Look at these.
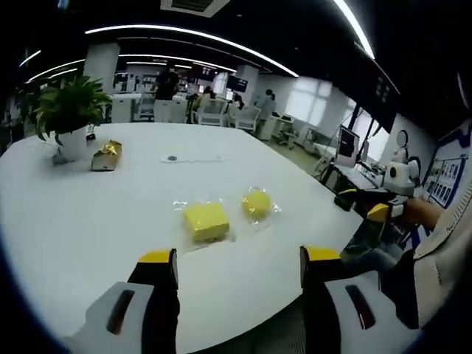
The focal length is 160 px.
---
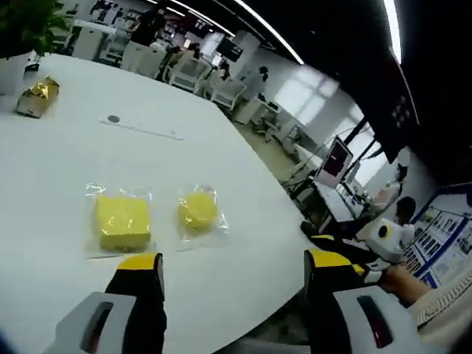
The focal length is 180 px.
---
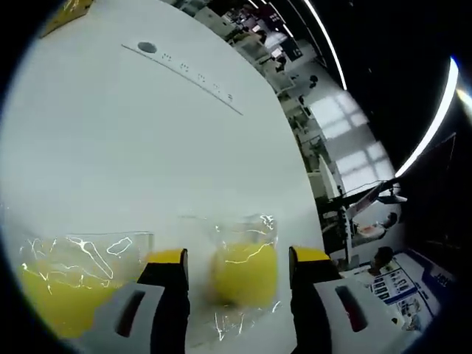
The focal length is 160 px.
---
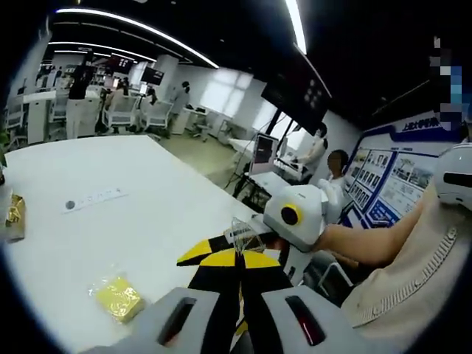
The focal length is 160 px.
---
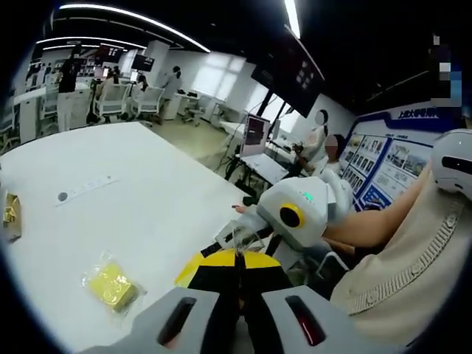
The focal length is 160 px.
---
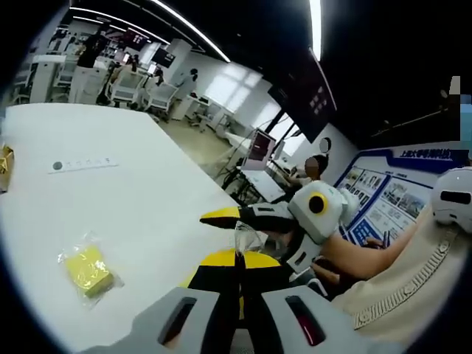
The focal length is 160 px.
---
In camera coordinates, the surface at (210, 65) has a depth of 469 cm.
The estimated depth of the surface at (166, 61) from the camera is 252 cm.
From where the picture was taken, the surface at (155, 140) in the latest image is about 76 cm away.
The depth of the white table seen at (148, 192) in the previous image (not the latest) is 49 cm.
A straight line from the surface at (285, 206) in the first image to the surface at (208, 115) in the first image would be 267 cm long.
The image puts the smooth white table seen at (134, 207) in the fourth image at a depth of 44 cm.
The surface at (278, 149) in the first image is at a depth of 402 cm.
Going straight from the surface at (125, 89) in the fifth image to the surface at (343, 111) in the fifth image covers 521 cm.
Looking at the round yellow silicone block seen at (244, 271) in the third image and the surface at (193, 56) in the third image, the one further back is the surface at (193, 56) in the third image.
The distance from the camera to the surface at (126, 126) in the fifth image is 83 cm.
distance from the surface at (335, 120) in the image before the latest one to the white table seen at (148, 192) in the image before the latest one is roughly 469 cm
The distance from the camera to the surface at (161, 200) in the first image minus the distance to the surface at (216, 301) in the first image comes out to 17 cm.
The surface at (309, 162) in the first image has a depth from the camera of 383 cm.
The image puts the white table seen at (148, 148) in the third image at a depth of 14 cm.
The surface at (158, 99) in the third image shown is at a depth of 16 cm.
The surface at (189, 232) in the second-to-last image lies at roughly 44 cm from the camera.
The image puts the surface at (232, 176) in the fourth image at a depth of 307 cm.
